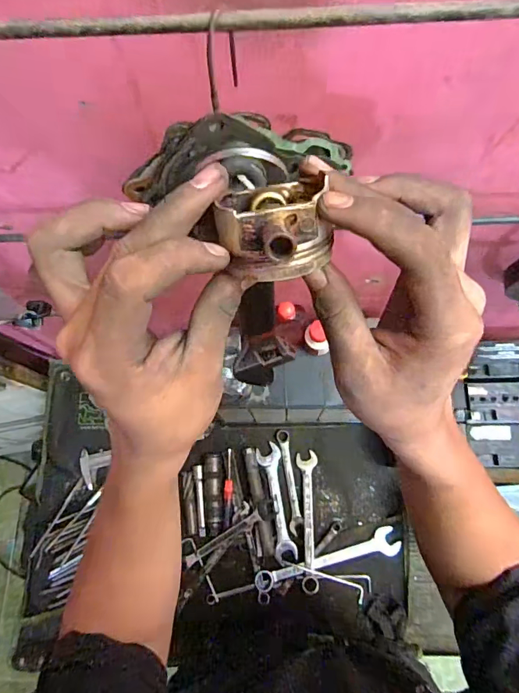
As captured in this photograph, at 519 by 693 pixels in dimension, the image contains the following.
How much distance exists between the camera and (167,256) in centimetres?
17.4

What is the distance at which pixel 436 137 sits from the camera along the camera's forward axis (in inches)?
12.94

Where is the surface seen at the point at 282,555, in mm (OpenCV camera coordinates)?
(38, 350, 739)

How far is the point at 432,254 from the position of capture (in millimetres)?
176

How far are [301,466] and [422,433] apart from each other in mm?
563

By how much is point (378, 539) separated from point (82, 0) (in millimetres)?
773

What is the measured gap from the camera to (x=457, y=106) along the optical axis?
0.991 feet

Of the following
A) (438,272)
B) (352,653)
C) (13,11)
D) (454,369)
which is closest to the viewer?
(438,272)

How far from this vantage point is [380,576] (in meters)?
0.723

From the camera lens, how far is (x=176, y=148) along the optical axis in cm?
26.9

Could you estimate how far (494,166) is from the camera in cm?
37.0

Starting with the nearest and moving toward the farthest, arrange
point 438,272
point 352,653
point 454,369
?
point 438,272 → point 454,369 → point 352,653

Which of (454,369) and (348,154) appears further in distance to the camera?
(348,154)

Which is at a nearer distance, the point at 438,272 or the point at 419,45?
the point at 438,272

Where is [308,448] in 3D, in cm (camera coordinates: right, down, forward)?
(8.7, 18.4, 79.3)

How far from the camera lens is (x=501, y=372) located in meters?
0.705

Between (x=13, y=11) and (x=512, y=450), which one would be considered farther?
(x=512, y=450)

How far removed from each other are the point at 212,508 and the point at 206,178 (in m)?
0.677

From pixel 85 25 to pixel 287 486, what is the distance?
713mm

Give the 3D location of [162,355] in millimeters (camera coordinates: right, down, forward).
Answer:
(-46, 4, 211)

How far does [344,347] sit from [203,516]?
2.081 ft

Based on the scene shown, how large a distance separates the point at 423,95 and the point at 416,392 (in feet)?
0.680

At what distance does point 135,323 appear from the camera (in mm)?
177
